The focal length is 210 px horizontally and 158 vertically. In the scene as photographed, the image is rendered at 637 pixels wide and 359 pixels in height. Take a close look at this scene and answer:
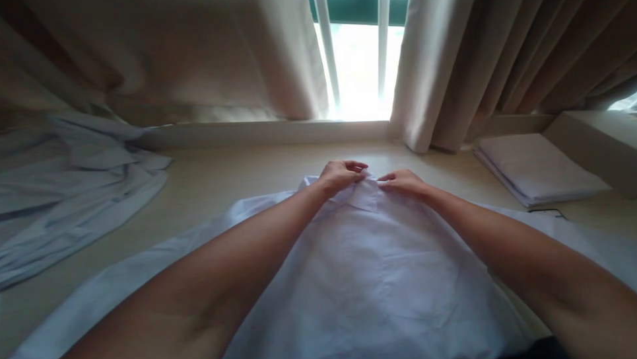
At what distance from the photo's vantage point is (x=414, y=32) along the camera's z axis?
0.34m

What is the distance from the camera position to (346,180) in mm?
394

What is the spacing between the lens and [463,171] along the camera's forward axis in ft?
1.61

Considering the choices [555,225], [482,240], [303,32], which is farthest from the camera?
[303,32]

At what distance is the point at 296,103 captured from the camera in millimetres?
568

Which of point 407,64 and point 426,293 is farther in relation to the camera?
point 407,64

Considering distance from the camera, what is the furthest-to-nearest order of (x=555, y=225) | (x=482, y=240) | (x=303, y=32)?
1. (x=303, y=32)
2. (x=555, y=225)
3. (x=482, y=240)

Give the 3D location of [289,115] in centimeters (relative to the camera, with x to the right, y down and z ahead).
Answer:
(-7.6, -22.8, 60.3)

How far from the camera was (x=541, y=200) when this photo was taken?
328 mm

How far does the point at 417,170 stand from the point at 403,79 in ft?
1.10

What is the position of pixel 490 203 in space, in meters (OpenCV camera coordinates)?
(0.390, 0.083, 0.402)

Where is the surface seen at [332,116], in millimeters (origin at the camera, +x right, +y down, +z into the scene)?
(38, -273, 686)

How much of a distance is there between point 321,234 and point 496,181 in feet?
1.46

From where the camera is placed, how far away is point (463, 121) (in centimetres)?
42.8

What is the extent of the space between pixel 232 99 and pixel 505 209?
773 millimetres

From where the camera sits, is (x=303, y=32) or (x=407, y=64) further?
(x=303, y=32)

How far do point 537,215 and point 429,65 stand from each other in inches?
18.66

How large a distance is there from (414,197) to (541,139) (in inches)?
18.00

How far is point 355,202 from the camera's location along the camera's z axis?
0.45 meters

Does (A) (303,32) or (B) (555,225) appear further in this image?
(A) (303,32)

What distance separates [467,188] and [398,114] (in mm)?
320

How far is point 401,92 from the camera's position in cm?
45.6

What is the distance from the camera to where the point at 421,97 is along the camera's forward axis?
41.5cm
